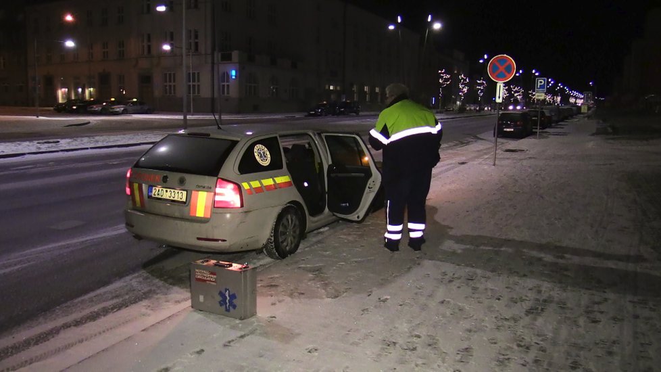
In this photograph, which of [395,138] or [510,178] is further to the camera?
[510,178]

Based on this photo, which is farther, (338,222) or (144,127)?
(144,127)

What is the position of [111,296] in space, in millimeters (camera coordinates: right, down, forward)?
(-2094, 1058, 5172)

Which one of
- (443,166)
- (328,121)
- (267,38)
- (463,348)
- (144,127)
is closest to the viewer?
(463,348)

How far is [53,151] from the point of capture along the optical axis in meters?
18.8

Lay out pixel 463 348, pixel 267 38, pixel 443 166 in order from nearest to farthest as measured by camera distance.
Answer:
pixel 463 348, pixel 443 166, pixel 267 38

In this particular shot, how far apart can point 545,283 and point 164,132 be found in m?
24.7

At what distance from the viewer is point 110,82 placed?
210ft

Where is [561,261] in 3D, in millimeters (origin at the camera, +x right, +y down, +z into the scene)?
(2582, 841, 6023)

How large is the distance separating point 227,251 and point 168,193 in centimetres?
87

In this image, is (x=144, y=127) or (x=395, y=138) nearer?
(x=395, y=138)

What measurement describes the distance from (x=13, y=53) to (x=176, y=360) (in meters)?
85.1

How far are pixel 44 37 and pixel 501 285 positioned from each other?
78.6 m

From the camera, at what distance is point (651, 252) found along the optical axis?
636 cm

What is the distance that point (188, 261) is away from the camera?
6.31 meters

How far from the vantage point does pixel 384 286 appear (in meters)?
5.13

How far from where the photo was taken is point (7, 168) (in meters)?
14.4

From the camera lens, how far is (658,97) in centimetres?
7538

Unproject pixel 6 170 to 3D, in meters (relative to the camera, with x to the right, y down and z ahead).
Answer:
(-8.48, -0.42, 14.13)

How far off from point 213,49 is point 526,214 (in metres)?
50.5

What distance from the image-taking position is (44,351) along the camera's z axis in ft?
13.2

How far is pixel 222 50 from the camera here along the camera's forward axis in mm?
56875

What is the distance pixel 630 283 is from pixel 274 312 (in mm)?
3509
